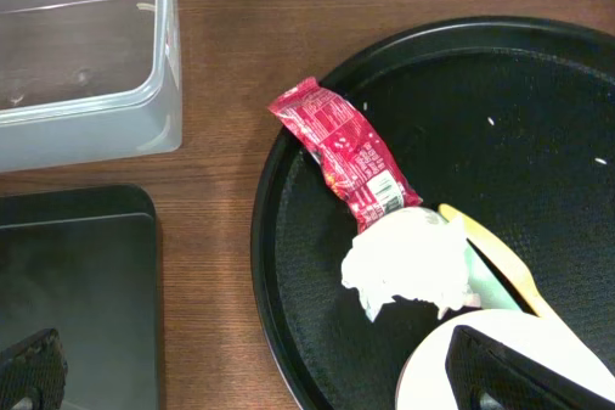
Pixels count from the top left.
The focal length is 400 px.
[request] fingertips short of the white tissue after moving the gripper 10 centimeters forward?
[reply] yes
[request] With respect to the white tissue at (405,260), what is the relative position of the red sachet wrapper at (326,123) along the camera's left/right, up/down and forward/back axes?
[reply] 4.5 centimeters left, 9.2 centimeters up, 2.8 centimeters forward
